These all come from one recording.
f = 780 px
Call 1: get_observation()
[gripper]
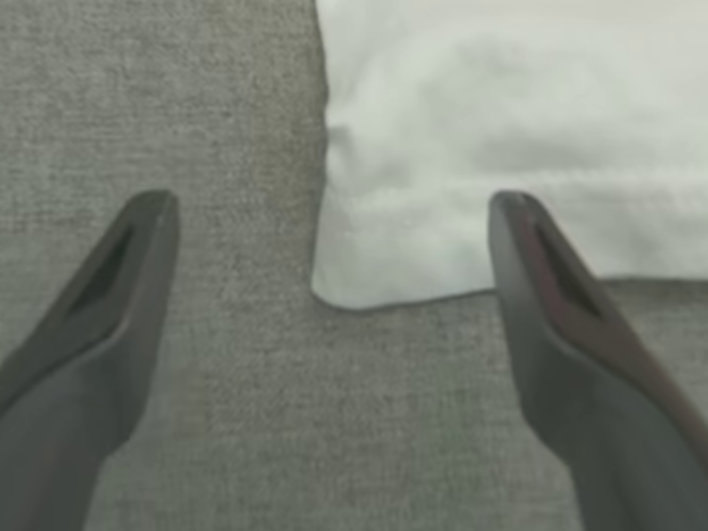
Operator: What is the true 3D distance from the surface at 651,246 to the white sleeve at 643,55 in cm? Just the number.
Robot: 3.1
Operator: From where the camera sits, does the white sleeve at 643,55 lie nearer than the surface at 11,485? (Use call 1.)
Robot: No.
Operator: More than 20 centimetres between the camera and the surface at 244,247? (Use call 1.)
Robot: No.
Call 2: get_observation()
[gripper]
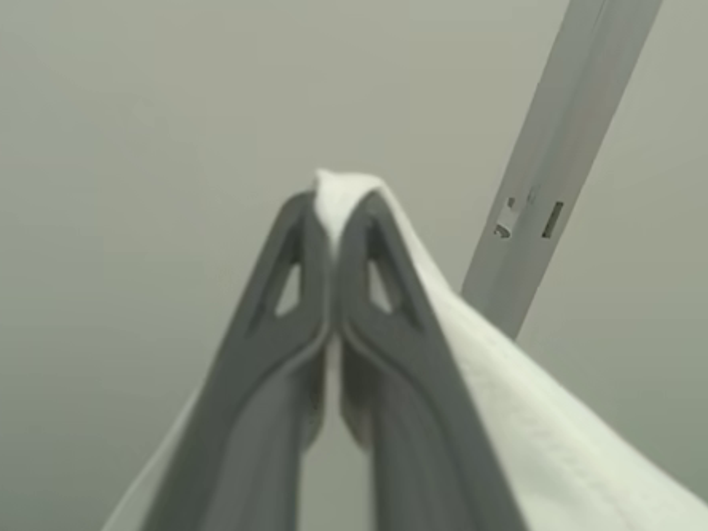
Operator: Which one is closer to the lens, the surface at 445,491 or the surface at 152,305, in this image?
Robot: surface at 445,491
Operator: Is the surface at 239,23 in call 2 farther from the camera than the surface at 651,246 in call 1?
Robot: Yes.
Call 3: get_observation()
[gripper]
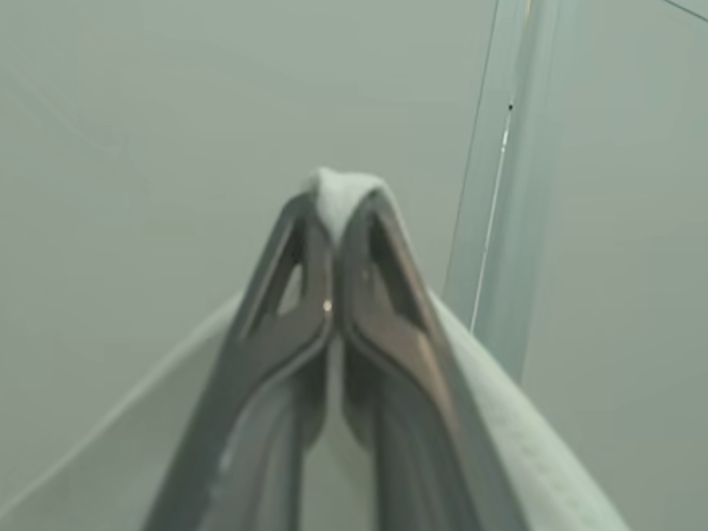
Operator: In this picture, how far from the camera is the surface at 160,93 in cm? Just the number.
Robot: 44.1
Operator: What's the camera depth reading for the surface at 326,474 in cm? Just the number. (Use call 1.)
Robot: 12.6
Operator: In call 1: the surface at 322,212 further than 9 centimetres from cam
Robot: Yes.
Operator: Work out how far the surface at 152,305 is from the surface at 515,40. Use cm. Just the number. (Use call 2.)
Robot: 34.3
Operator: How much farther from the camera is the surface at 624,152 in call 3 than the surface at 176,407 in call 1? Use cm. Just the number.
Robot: 44.7
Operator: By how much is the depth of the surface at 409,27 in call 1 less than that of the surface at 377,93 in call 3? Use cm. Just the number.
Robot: 36.9
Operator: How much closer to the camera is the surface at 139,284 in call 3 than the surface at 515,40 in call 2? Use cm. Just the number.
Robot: 13.8
